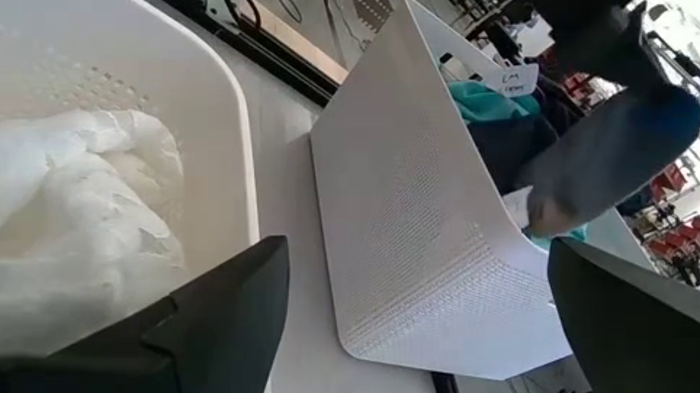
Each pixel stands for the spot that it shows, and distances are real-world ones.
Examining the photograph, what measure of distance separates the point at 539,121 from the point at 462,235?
0.158 metres

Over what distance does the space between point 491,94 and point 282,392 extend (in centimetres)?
31.9

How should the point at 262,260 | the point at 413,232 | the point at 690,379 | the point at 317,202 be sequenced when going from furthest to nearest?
the point at 317,202
the point at 413,232
the point at 262,260
the point at 690,379

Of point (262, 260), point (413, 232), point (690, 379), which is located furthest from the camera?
point (413, 232)

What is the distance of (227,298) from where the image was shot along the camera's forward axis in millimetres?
74

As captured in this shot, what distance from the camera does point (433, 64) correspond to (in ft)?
1.465

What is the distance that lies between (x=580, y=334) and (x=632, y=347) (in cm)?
1.6

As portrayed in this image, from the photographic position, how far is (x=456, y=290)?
1.196ft

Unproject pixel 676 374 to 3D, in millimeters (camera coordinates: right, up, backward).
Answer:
(47, -26, -65)

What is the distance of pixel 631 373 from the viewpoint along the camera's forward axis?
0.246 feet

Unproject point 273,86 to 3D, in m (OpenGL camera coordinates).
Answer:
(-0.100, 0.146, -0.617)

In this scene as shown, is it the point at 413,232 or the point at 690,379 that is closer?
the point at 690,379

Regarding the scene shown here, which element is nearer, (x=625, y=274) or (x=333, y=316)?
(x=625, y=274)

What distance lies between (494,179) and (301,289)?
0.210 metres

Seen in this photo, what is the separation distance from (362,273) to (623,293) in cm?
38.0

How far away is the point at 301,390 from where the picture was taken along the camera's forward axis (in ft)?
1.277

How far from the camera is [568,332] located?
9.5 centimetres

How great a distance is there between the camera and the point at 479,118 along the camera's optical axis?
43.5 centimetres

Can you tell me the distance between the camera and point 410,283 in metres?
0.390

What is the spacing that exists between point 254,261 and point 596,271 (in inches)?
2.48

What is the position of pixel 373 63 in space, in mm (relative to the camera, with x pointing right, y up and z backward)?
(29, 158, -544)

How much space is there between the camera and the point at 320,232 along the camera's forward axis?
1.736 feet

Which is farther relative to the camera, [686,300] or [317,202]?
[317,202]
